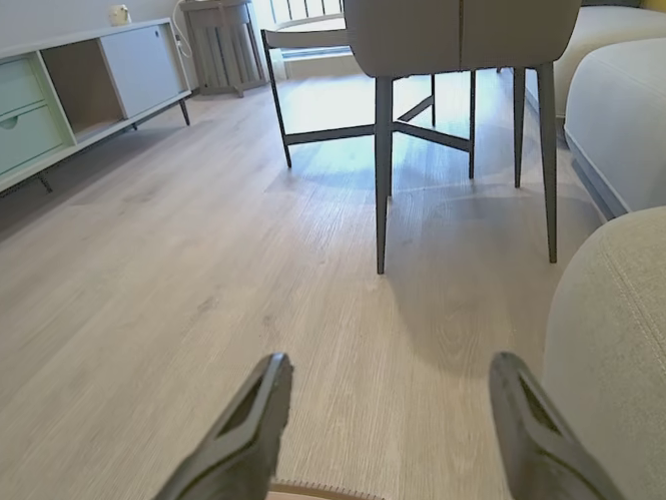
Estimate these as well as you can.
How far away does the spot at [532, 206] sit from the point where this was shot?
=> About 52.1 in.
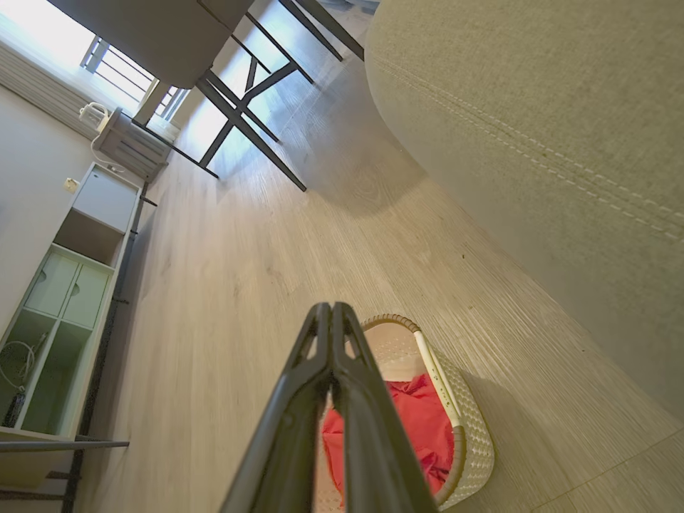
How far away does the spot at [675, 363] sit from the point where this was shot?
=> About 8.2 in.
